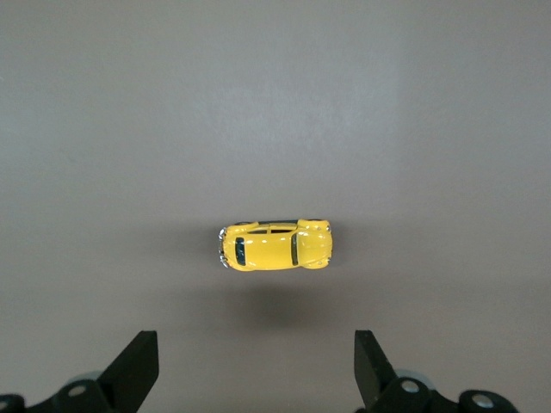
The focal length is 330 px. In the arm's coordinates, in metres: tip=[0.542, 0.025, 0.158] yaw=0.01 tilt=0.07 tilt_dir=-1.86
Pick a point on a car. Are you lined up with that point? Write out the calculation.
Car: pixel (275, 245)
Where the gripper would land: (269, 257)
Offset right in the image ~ 0.006 m
Offset up in the image ~ 0.010 m
Image right, in the arm's axes = (cos(yaw), sin(yaw)) = (cos(0.01), sin(0.01)) = (1.000, 0.010)
Image up, in the arm's axes = (-sin(yaw), cos(yaw)) = (-0.010, 1.000)
Move = offset right * image right + offset up * image up = 0.006 * (1.000, 0.010) + 0.010 * (-0.010, 1.000) = (0.006, 0.010) m
New position = tip + move = (0.542, 0.025) + (0.006, 0.010) = (0.548, 0.035) m
Length of the move = sqrt(0.006**2 + 0.010**2) = 0.012 m
Lined up (within 0.02 m)? 0.012 < 0.02, so yes
